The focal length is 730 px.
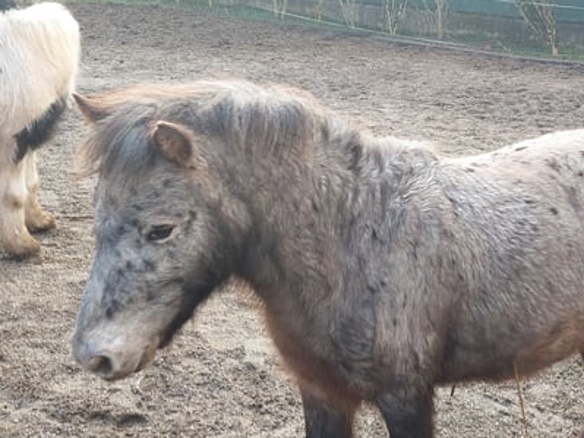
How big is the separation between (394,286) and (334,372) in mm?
319

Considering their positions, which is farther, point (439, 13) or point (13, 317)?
point (439, 13)

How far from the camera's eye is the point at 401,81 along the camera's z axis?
1031 cm

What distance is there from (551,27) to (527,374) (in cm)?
1190

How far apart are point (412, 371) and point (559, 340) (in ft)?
2.04

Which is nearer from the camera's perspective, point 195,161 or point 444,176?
point 195,161

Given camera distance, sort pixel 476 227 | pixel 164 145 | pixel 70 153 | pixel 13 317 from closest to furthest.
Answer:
pixel 164 145 → pixel 476 227 → pixel 13 317 → pixel 70 153

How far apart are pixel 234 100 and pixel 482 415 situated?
204 centimetres

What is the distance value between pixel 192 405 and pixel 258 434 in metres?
0.41

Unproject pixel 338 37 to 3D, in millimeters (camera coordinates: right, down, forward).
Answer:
(919, -3430, 14125)

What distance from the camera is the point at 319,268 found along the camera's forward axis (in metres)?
2.10

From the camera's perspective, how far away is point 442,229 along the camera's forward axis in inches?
86.3

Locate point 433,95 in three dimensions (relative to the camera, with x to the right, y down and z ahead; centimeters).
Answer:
(185, -159, 943)

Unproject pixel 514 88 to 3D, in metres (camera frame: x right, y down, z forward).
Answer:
(3.06, -1.80, 9.88)

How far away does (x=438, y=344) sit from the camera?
2193mm

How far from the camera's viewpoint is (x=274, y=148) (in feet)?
6.75

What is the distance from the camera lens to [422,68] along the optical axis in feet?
37.3

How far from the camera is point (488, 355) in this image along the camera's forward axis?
2.29 meters

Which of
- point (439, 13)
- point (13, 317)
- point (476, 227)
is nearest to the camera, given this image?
point (476, 227)

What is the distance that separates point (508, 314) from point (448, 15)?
13.6 meters

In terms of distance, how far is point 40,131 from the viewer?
5.05 meters

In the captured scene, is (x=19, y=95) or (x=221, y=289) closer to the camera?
(x=221, y=289)

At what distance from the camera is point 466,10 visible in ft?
48.4
